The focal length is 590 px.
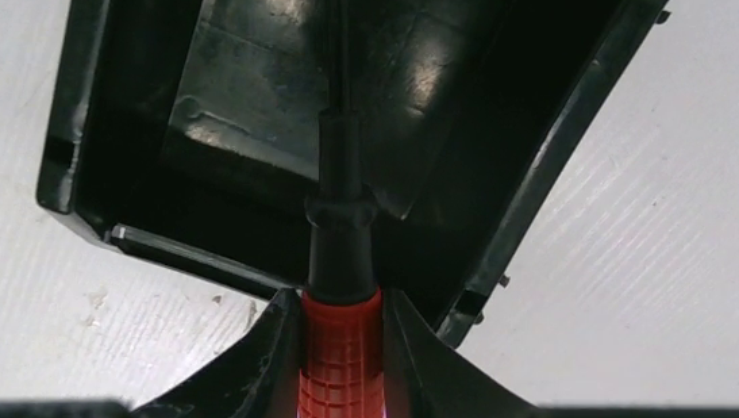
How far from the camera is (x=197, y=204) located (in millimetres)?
208

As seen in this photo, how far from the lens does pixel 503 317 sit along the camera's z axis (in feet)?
0.832

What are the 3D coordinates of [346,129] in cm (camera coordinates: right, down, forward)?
(-0.5, -1.6, 12.0)

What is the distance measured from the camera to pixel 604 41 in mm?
130

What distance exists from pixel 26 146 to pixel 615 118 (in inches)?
8.76

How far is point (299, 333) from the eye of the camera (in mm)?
119

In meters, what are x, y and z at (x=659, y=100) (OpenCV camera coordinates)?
(0.104, -0.039, 0.215)

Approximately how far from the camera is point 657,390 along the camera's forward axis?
0.271 metres

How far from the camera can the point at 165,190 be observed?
0.677ft

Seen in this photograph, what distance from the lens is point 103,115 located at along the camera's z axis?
0.143 meters

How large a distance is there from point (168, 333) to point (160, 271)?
32 mm

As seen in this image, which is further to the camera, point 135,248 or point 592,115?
point 135,248

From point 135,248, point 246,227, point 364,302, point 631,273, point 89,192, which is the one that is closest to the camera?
point 364,302

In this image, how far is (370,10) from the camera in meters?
0.198

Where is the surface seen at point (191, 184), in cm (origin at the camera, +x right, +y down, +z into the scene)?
(-6.7, -0.9, 21.5)

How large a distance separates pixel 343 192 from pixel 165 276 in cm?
15.0

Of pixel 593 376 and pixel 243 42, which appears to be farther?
pixel 593 376

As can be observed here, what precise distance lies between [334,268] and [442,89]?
0.105 metres

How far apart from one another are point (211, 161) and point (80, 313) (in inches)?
3.94

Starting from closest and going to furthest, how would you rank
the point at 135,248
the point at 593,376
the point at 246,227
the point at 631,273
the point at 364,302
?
the point at 364,302 → the point at 135,248 → the point at 246,227 → the point at 631,273 → the point at 593,376

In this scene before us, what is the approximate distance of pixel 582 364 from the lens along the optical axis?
26.5 centimetres

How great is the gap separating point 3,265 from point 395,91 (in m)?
0.181

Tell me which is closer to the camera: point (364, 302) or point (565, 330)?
point (364, 302)
